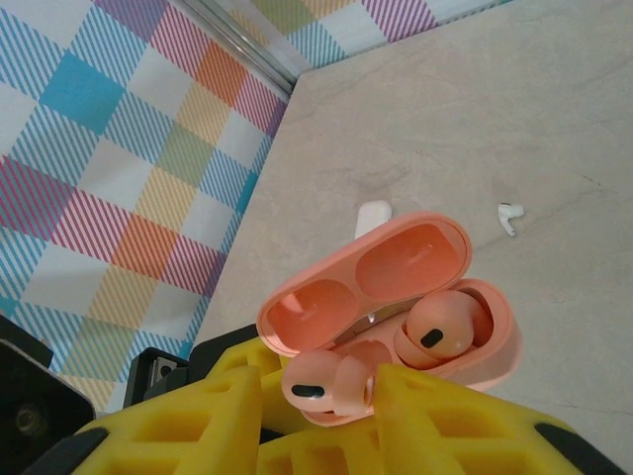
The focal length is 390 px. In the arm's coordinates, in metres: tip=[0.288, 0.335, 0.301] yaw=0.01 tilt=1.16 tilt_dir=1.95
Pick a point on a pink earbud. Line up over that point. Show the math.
Pink earbud: at (320, 383)
Spot straight below the gripper: (318, 385)
Error right in the picture ~ 0.000 m
Error up in the picture ~ 0.000 m
Picture right, in the arm's axes = (cos(yaw), sin(yaw)) = (cos(0.01), sin(0.01)) = (1.000, 0.010)
Picture up, in the arm's axes = (-sin(yaw), cos(yaw)) = (-0.010, 1.000)
Move = error right * picture right + error up * picture up = 0.000 * (1.000, 0.010) + 0.000 * (-0.010, 1.000) = (0.000, 0.000) m
Target = tip + move = (0.288, 0.335) + (0.000, 0.000) = (0.288, 0.335) m
Length of the move = sqrt(0.000**2 + 0.000**2) = 0.000 m
Lined up to begin with (within 0.02 m)? 0.000 < 0.02, so yes
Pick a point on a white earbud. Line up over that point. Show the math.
White earbud: at (509, 216)
Spot straight below the gripper: (318, 385)
Error right in the picture ~ 0.012 m
Error up in the picture ~ 0.196 m
Picture right, in the arm's axes = (cos(yaw), sin(yaw)) = (cos(0.01), sin(0.01)) = (1.000, 0.010)
Picture up, in the arm's axes = (-sin(yaw), cos(yaw)) = (-0.010, 1.000)
Move = error right * picture right + error up * picture up = 0.012 * (1.000, 0.010) + 0.196 * (-0.010, 1.000) = (0.010, 0.196) m
Target = tip + move = (0.288, 0.335) + (0.010, 0.196) = (0.298, 0.531) m
Length of the move = sqrt(0.010**2 + 0.196**2) = 0.196 m
Lined up to begin with (within 0.02 m)? 0.196 >= 0.02, so no
